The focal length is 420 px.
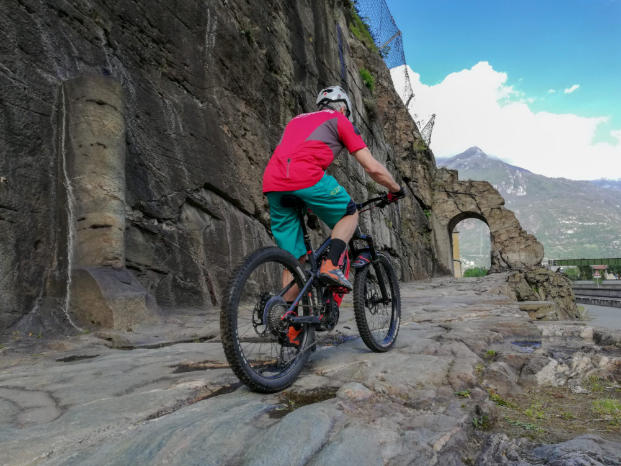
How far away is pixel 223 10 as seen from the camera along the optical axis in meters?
7.39

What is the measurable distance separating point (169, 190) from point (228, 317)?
13.5ft

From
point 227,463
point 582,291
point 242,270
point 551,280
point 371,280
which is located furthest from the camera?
point 582,291

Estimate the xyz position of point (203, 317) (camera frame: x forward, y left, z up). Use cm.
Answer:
(515, 132, -103)

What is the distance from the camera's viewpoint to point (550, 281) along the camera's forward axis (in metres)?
16.7

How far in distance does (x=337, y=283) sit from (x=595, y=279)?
64765 mm

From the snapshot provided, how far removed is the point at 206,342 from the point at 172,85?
3984 mm

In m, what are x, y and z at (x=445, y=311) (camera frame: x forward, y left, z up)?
(5.68, -1.84, -1.06)

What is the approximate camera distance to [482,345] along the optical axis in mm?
3102

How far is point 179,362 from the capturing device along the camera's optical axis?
2.79 meters

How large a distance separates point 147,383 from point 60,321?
2.19 metres

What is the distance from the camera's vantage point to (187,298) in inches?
217

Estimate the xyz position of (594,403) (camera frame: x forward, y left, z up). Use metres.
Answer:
(2.06, -1.40, -0.84)

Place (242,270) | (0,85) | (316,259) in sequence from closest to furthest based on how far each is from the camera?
(242,270) → (316,259) → (0,85)

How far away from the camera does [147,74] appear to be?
5.64 metres

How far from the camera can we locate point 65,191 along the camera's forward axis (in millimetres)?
4250

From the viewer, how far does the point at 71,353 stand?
3.24 m

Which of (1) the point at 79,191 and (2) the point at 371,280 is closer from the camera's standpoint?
(2) the point at 371,280

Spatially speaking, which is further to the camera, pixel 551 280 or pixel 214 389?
pixel 551 280

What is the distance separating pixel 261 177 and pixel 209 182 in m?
1.45

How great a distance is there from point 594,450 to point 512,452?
0.84 feet

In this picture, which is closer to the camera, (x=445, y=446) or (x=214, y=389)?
(x=445, y=446)

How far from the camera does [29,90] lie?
4048 mm
